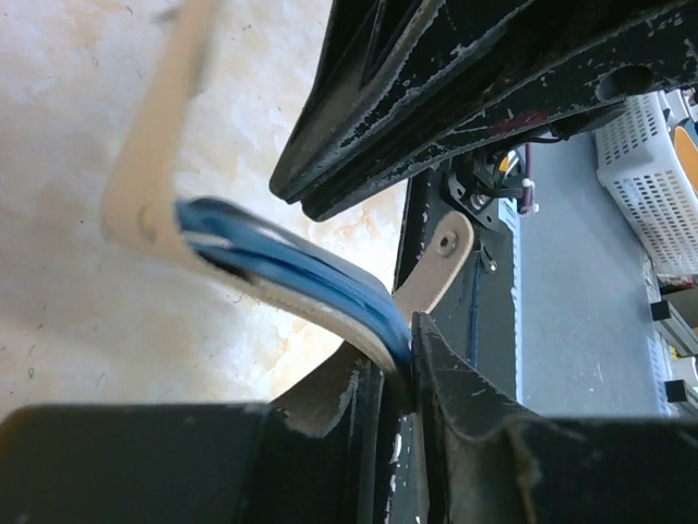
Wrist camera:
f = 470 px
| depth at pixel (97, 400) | 168 millimeters |
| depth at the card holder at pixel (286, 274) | 95 millimeters |
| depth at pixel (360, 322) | 104 millimeters |
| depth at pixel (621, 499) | 28 millimeters |
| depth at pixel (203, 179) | 222 millimeters |
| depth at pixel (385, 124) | 104 millimeters |
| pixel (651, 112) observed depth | 627 millimeters |
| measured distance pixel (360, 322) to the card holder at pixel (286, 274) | 20 millimeters |
